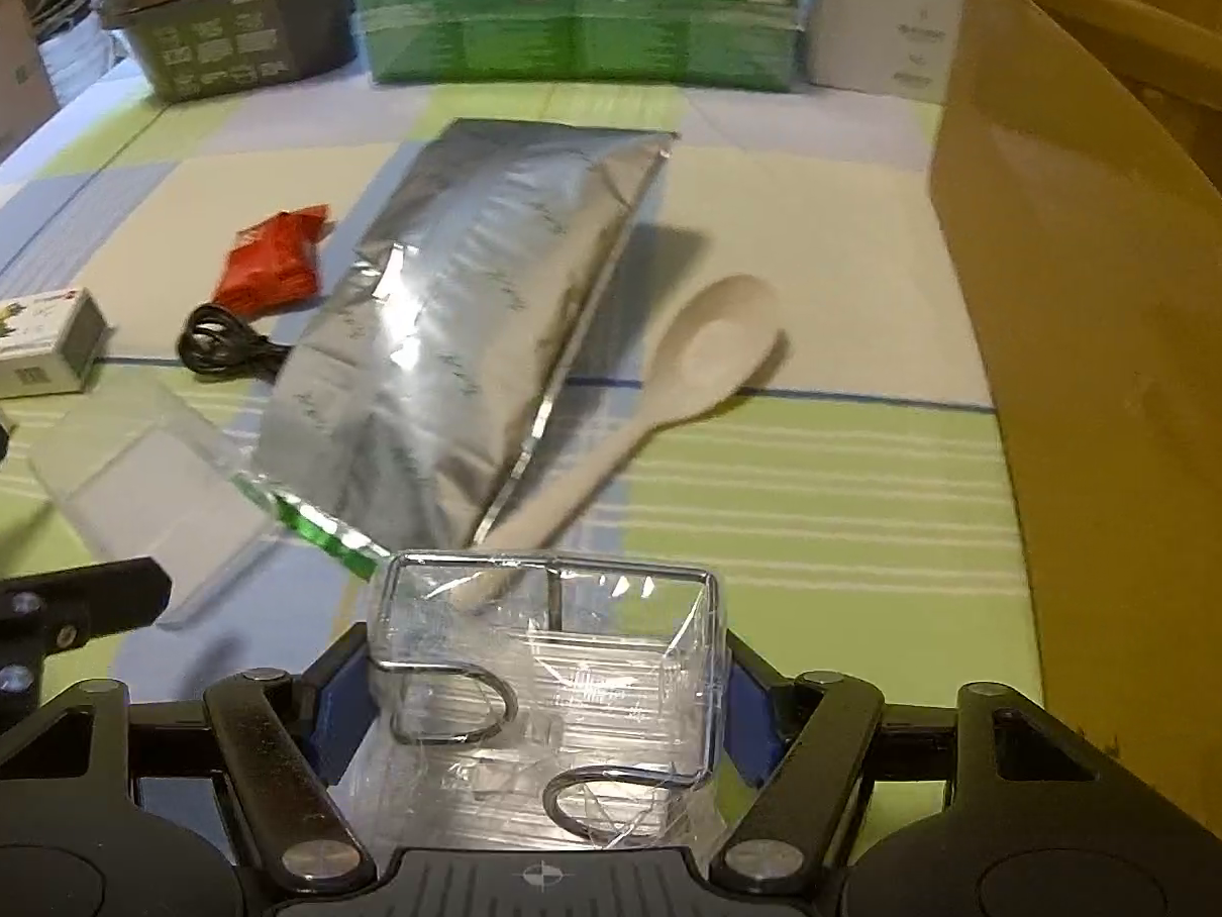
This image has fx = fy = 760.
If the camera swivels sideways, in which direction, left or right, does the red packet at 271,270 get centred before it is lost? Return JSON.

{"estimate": "left"}

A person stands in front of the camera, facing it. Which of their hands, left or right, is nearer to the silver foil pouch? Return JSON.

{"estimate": "right"}

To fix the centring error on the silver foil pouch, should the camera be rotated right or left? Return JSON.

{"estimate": "left"}

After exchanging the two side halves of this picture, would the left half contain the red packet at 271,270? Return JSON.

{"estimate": "no"}

